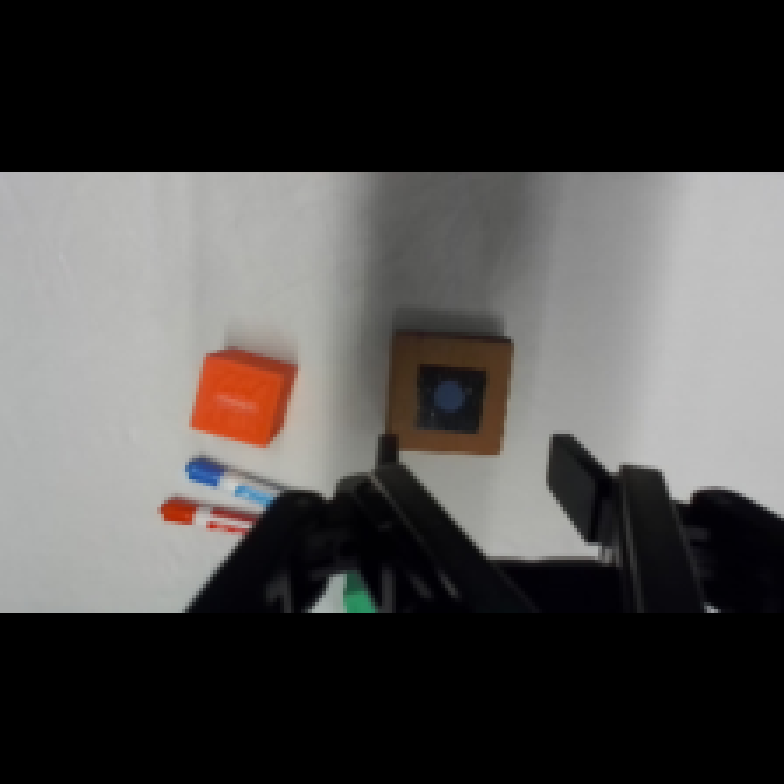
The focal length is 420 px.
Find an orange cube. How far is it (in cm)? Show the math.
Pixel: (243, 397)
Edge pixels: (199, 385), (284, 407)
Size in pixels = sqrt((284 - 199)^2 + (407 - 385)^2) = 88 px
Physical size: about 6.0 cm
Depth = focal length * physical size / size in pixels = 420 * 6.0 / 88 = 28.6 cm
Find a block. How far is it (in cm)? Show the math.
Pixel: (446, 393)
Edge pixels: (389, 390), (504, 398)
Size in pixels = sqrt((504 - 389)^2 + (398 - 390)^2) = 115 px
Physical size: about 8.7 cm
Depth = focal length * physical size / size in pixels = 420 * 8.7 / 115 = 31.8 cm
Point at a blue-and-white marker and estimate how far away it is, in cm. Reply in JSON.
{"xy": [201, 470], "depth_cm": 34.8}
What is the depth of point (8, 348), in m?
0.339
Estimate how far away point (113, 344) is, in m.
0.340
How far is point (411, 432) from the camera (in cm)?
32.2
